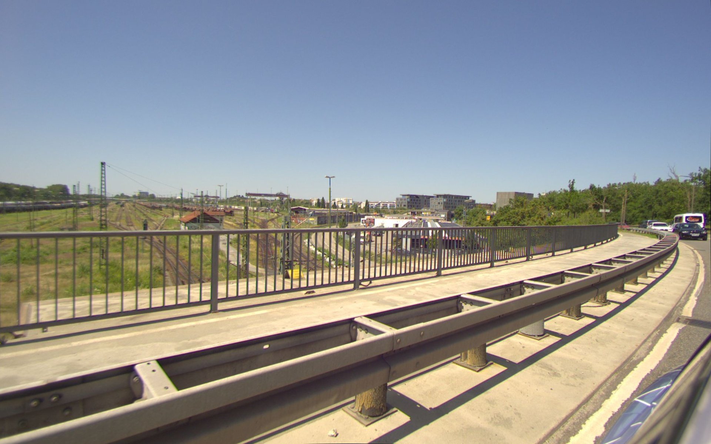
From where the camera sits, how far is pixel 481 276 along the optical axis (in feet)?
25.1

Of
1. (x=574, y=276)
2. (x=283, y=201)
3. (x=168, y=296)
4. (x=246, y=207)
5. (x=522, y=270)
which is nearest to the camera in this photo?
(x=574, y=276)

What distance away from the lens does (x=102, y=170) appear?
157 feet

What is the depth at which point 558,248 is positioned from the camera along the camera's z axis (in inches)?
501

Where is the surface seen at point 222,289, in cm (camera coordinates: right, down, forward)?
(-1473, 796, 4234)

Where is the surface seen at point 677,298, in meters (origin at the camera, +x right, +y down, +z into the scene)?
(5.91, 1.40, 6.66)

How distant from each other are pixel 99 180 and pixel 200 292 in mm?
21026

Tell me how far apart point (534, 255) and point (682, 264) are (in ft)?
15.2

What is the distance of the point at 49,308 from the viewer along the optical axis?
31206mm

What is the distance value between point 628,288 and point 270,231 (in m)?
6.91

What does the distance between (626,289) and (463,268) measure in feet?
10.1

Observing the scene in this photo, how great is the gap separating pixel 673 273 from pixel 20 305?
45719mm

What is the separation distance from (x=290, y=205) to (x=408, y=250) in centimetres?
5690

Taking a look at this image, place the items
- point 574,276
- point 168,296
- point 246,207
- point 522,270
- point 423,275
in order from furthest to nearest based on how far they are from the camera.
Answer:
point 246,207 → point 168,296 → point 522,270 → point 423,275 → point 574,276

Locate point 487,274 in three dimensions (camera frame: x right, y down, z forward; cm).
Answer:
(293, 118, 790)

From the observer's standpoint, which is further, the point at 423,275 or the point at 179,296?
the point at 179,296

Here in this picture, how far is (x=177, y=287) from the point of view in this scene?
141 feet

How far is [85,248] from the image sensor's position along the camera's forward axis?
6722cm

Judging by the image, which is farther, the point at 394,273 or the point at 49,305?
the point at 49,305

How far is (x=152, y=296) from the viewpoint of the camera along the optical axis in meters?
34.9

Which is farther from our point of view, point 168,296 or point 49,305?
point 168,296

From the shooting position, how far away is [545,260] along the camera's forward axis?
425 inches

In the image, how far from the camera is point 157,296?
35212 millimetres
